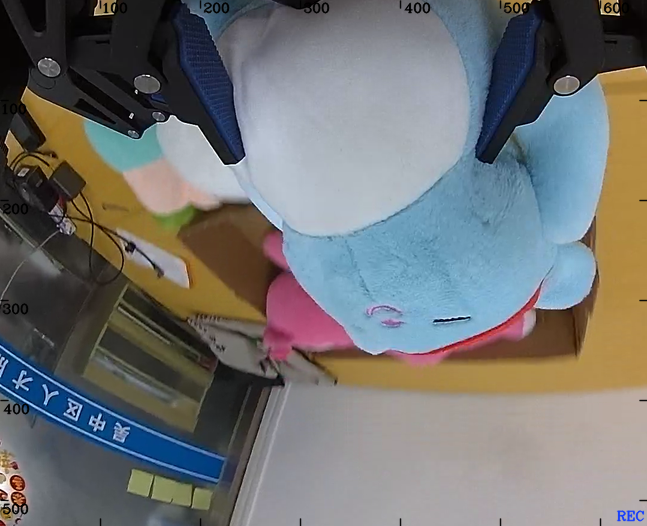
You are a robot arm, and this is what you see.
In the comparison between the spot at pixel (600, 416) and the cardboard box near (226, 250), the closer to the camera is the cardboard box near (226, 250).
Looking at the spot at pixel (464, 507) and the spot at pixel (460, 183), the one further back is the spot at pixel (464, 507).
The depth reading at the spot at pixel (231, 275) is 47 centimeters.
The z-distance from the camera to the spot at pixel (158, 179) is 33 centimeters.
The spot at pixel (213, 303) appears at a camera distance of 76 centimeters.
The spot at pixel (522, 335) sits 40 centimeters from the camera.
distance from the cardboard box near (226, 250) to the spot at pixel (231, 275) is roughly 3 centimeters
